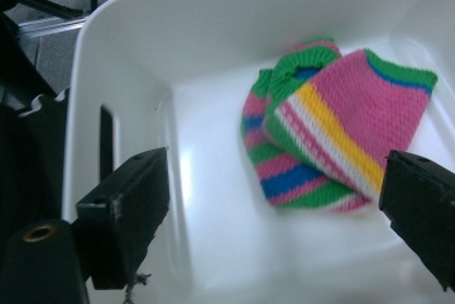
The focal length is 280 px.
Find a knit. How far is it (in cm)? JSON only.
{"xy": [338, 123], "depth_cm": 18.2}
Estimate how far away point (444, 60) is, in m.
0.235
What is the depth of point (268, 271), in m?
0.192
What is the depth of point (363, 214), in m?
0.200
